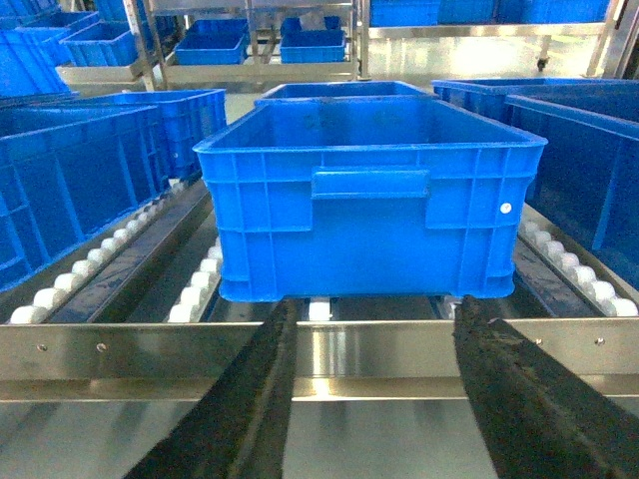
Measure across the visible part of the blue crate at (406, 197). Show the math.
Actual size ≈ 29.2 cm
Opposite edges: (214, 201), (523, 195)
Size in the image = √((523 - 214)² + (201 - 195)²) = 309 px
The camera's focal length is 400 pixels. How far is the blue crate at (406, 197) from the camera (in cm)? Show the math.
Depth = focal length · actual size / size in the image = 400 · 29.2 / 309 = 37.8 cm
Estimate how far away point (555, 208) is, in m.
0.60
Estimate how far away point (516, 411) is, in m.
0.07
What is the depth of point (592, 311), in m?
0.39
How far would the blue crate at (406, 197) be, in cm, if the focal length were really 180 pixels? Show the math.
Depth = focal length · actual size / size in the image = 180 · 29.2 / 309 = 17.0 cm
